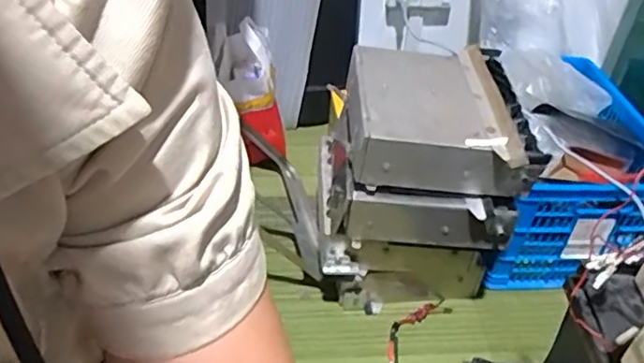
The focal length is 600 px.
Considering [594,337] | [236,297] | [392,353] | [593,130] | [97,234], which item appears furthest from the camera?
[593,130]

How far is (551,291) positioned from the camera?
1.182m

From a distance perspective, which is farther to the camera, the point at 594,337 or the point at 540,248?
the point at 540,248

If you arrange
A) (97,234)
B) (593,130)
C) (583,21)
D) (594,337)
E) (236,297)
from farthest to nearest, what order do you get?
1. (583,21)
2. (593,130)
3. (594,337)
4. (236,297)
5. (97,234)

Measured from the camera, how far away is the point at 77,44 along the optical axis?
168 millimetres

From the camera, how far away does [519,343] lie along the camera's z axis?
1083 millimetres

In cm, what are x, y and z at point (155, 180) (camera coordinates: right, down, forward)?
(-5.7, 0.0, 20.9)

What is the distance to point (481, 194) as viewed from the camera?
2.956 ft

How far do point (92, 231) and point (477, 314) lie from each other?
40.18 inches

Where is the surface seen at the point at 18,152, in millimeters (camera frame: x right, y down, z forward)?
(-84, -8, 167)

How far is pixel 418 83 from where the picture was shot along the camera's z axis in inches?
36.97

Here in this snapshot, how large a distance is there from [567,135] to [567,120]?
0.098 ft

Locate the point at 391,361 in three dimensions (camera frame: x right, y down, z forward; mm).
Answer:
(118, 305, 1025)

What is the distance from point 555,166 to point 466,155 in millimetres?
355

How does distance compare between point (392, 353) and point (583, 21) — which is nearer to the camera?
point (392, 353)

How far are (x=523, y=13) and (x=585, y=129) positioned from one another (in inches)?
16.85

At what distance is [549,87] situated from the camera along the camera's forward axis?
4.038ft

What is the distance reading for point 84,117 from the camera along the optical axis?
0.564 ft

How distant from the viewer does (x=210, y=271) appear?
0.226m

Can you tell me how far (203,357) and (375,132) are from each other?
640mm

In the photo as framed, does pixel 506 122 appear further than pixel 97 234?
Yes

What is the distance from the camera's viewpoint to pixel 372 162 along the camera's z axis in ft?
2.835

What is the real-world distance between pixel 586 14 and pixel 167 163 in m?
1.471
